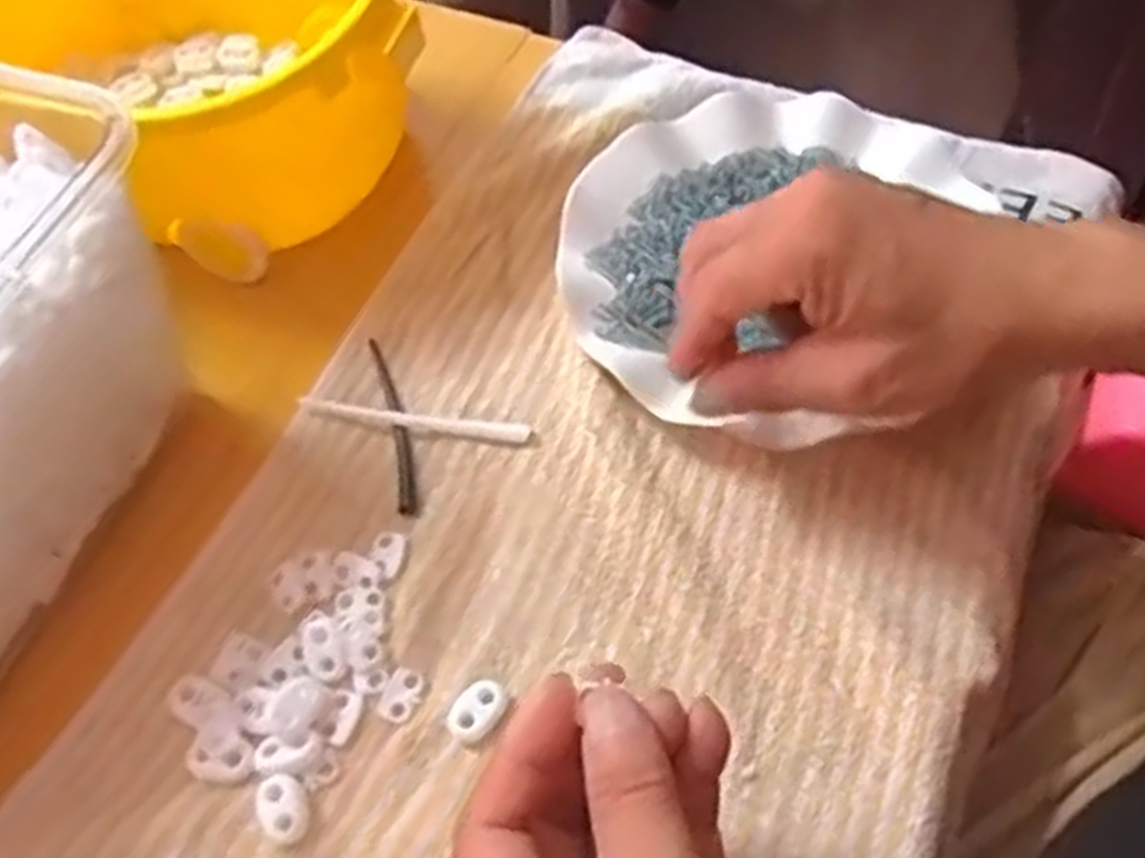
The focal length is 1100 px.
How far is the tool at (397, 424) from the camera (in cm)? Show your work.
Edge pixels: (376, 339), (408, 518)
True size across the line of sight ≈ 7.4 cm
Apparent size = √((408 - 376)² + (518 - 339)²) = 182 px
Distance = focal length × true size / apparent size = 1100 × 7.4 / 182 = 44.7 cm
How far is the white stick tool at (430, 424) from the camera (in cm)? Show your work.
Edge pixels: (300, 408), (534, 439)
True size across the line of sight ≈ 9.5 cm
Apparent size = √((534 - 300)² + (439 - 408)²) = 236 px
Distance = focal length × true size / apparent size = 1100 × 9.5 / 236 = 44.3 cm
